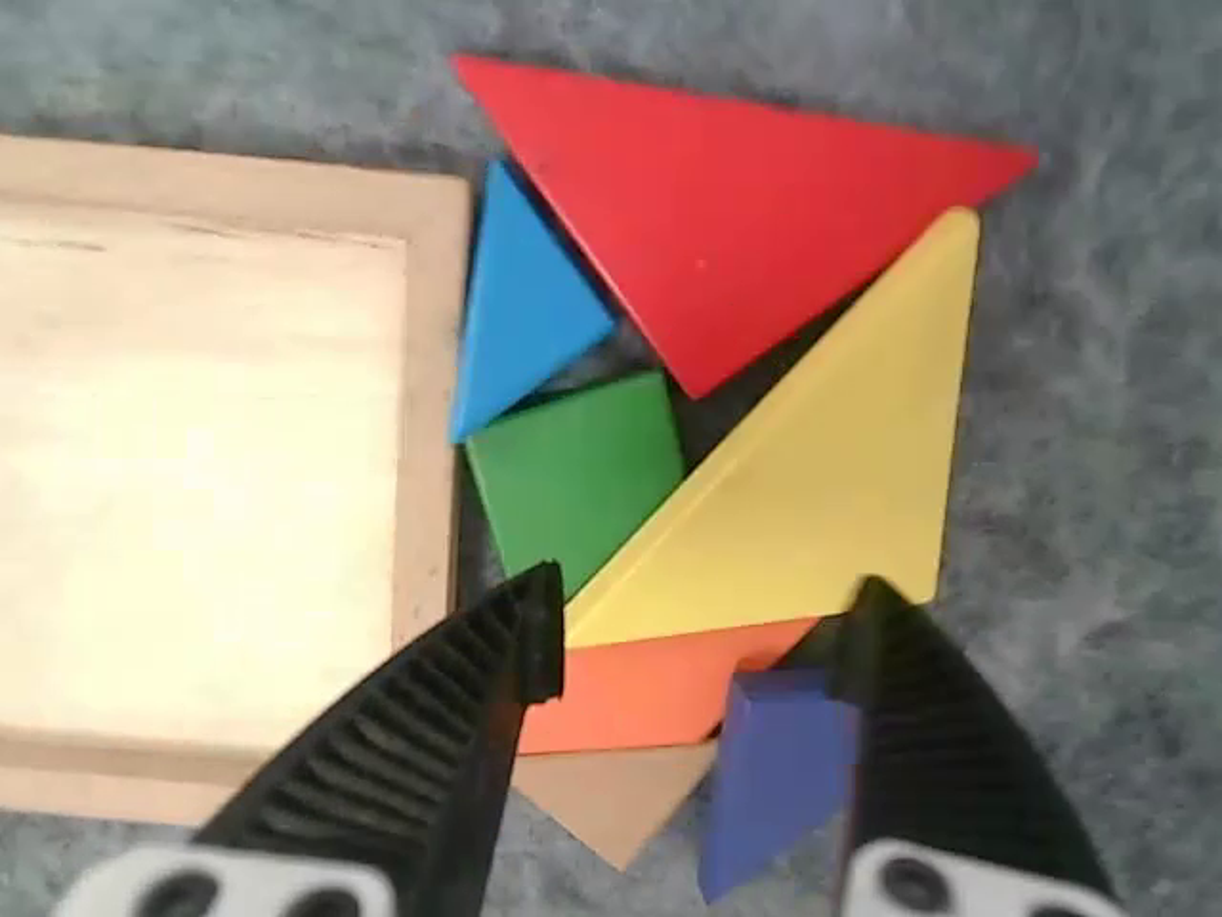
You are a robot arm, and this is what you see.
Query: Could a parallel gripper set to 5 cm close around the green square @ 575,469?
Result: Yes
